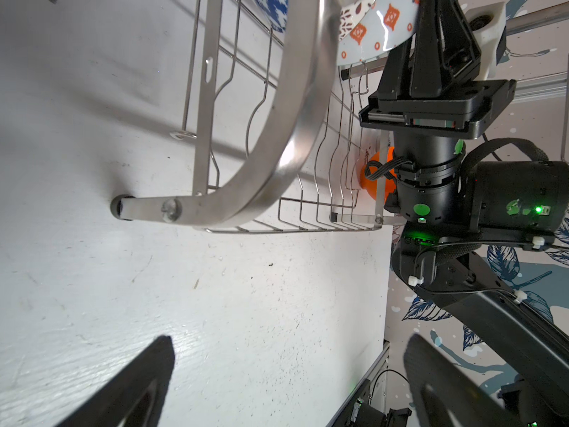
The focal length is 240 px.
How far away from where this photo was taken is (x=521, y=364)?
10.00 inches

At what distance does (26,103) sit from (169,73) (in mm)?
83

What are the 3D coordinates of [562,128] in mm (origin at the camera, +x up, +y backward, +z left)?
(200, -587, -700)

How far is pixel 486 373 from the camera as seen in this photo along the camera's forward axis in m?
0.648

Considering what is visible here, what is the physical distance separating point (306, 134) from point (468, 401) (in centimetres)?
8.0

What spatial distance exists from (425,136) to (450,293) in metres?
0.157

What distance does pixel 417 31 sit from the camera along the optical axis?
0.162m

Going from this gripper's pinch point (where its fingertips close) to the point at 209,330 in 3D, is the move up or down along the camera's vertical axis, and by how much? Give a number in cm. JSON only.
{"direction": "down", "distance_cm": 5.2}

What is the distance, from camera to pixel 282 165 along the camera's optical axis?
2.73 inches

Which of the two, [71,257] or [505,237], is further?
[505,237]

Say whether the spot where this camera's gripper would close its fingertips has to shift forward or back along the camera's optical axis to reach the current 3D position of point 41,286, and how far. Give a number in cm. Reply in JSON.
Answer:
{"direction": "forward", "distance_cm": 3.9}

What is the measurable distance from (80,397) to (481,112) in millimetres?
313

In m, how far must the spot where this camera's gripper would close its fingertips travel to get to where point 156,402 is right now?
0.048

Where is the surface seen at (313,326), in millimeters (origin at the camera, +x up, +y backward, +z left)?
(-166, -384, -47)

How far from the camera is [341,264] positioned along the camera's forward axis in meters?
0.454

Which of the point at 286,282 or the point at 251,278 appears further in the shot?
the point at 286,282

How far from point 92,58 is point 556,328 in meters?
0.449

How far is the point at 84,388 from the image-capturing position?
15.4cm

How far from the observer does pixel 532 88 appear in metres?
0.608

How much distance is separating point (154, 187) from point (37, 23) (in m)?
0.097

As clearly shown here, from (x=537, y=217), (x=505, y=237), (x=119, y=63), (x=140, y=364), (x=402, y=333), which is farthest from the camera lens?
(x=402, y=333)

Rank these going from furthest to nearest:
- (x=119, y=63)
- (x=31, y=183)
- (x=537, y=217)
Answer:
(x=537, y=217), (x=119, y=63), (x=31, y=183)

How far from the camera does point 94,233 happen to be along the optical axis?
0.151 meters

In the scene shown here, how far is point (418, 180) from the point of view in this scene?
22.6 cm

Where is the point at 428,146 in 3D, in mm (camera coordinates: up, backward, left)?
(53, -200, -122)

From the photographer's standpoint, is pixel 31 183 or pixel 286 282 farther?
pixel 286 282

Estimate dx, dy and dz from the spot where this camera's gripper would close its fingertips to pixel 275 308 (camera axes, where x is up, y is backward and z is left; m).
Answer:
(-0.061, -0.206, 0.012)
